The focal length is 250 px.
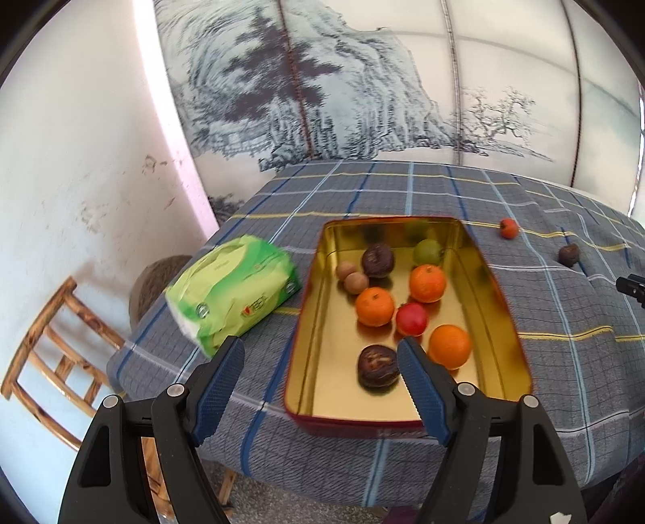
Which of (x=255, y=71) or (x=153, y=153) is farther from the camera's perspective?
(x=153, y=153)

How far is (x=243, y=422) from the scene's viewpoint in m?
0.177

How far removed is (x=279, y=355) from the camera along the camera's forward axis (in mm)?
227

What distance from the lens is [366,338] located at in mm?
228

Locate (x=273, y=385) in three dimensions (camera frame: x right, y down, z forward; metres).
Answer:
(-0.042, 0.099, 0.202)

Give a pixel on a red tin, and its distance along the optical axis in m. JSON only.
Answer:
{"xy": [311, 306], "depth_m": 0.227}

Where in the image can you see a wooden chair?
(65, 367)

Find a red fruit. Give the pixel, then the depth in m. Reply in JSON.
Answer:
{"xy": [411, 319], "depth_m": 0.205}

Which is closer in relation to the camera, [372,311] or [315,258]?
[372,311]

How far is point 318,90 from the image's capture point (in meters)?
0.609

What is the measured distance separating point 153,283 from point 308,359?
0.768m

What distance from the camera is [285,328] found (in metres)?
0.251

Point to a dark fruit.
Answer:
[569, 254]

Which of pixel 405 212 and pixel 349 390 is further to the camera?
pixel 405 212

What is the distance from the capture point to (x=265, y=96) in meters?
0.640

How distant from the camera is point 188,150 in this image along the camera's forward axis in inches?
31.72

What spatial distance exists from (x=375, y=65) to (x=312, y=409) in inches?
32.19

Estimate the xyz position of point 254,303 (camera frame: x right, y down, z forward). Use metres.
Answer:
(-0.066, 0.029, 0.238)

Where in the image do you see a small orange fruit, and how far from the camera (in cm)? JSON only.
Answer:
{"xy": [509, 228], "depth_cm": 29.2}

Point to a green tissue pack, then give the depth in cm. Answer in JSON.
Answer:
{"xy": [232, 294], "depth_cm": 23.0}

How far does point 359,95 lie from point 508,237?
0.597 meters

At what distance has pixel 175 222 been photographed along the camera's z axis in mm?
894

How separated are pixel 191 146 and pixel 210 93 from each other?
0.236 m
